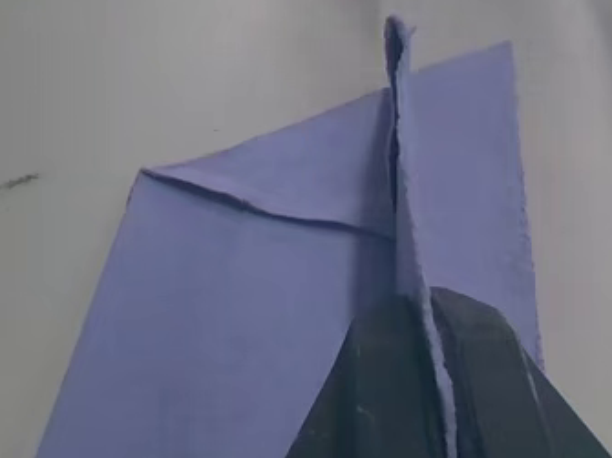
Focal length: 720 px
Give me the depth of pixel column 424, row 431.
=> 6.6 centimeters
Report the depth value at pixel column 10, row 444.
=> 10.6 centimeters
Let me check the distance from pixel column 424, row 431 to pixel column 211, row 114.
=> 10.2 centimeters
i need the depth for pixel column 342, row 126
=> 15.8 centimeters
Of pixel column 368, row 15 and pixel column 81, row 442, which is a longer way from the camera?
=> pixel column 368, row 15
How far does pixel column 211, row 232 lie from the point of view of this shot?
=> 13.5 centimeters
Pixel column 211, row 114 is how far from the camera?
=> 15.3 centimeters
